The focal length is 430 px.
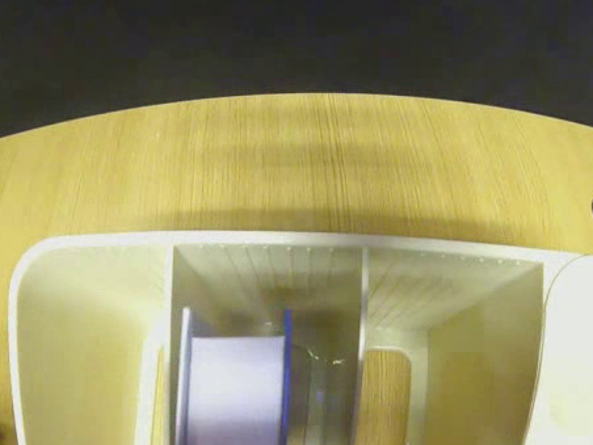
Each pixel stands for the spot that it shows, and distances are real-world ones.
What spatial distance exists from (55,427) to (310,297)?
0.579ft

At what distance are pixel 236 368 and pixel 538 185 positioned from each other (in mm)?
389

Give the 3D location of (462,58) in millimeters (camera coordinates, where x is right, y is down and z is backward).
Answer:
(145, -167, -319)

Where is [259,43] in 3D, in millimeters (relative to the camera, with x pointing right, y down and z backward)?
(-21, -168, -319)

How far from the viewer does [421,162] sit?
0.396 m

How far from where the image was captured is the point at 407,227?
0.364 m

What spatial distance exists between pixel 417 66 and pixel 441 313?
238mm

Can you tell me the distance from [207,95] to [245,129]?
5.5cm

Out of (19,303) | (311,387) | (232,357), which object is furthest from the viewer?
(311,387)

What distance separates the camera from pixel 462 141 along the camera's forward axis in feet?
1.342

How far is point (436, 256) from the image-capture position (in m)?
0.174

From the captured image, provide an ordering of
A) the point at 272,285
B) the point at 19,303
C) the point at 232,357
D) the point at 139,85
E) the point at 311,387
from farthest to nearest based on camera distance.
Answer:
the point at 139,85 > the point at 311,387 > the point at 272,285 > the point at 19,303 > the point at 232,357

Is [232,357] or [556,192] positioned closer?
[232,357]

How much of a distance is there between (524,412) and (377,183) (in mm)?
265

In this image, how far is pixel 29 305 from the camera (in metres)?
0.179

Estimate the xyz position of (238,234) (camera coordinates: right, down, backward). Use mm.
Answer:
(-24, 5, -173)

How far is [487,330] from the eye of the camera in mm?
219

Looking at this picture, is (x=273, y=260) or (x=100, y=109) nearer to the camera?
(x=273, y=260)

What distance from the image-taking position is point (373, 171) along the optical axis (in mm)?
392

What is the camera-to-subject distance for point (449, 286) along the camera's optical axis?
210 mm

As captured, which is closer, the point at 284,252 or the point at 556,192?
the point at 284,252

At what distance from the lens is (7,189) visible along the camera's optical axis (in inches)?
16.14

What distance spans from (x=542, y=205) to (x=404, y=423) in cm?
27.2
